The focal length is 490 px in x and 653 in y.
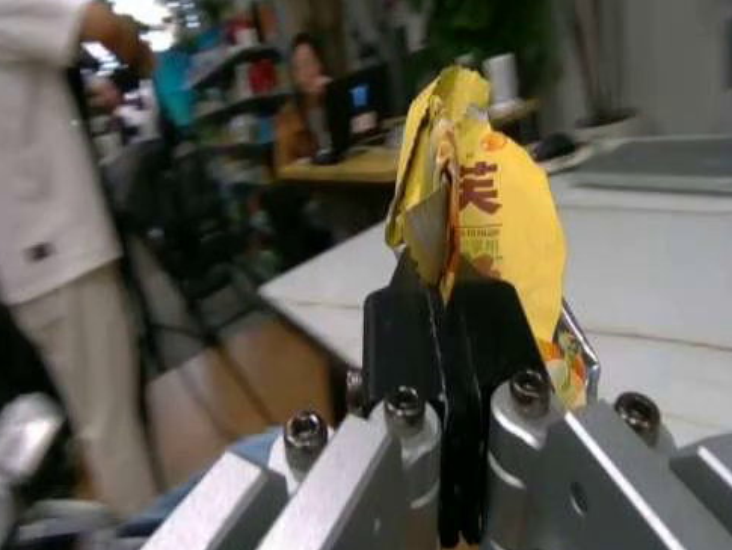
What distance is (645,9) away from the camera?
8.181ft

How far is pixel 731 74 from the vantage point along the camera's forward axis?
176.7cm

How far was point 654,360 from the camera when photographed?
1.495 ft

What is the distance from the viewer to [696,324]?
0.480m

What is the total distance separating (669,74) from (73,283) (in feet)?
9.052

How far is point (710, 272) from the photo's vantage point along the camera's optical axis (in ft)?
1.781

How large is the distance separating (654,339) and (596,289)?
0.116 metres

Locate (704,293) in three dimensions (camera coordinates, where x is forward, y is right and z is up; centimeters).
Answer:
(51.5, 36.9, -1.5)

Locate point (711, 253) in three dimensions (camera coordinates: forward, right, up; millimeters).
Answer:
(576, 423, 20)

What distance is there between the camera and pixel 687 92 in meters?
2.408

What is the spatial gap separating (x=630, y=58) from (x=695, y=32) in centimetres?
36.0

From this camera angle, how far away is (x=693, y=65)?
7.729 feet

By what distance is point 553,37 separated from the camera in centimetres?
302.3

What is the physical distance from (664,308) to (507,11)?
2.639 meters

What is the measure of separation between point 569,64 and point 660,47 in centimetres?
56.9

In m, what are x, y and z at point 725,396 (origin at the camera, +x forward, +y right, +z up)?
(0.394, 0.301, -0.076)

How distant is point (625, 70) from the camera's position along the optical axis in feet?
8.456
